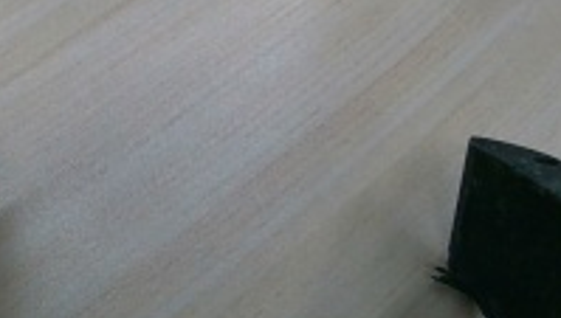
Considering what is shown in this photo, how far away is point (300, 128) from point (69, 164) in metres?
0.044

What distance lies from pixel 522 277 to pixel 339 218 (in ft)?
0.111

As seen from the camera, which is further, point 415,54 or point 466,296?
point 415,54

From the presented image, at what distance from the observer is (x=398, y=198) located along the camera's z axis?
0.381 feet

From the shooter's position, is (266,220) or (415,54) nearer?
(266,220)

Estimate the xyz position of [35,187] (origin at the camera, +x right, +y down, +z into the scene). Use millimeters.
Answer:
(-44, 5, 104)

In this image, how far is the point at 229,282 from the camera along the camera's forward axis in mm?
104

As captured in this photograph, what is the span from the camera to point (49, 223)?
0.333 feet

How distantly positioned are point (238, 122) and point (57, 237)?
1.56 inches

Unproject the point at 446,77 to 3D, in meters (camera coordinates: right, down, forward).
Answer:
(0.032, -0.016, 0.130)

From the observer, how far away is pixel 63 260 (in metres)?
0.100

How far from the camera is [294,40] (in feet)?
0.418

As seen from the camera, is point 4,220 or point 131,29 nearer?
point 4,220

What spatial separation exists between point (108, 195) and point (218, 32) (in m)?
0.042

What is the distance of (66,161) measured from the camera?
10.7 cm

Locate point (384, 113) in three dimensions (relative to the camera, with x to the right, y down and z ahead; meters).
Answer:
(0.019, -0.009, 0.124)

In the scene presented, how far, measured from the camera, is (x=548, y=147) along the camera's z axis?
126mm

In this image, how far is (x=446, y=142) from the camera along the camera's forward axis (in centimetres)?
12.3

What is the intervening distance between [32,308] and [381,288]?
0.058m

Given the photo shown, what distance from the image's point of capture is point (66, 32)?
11.9 centimetres
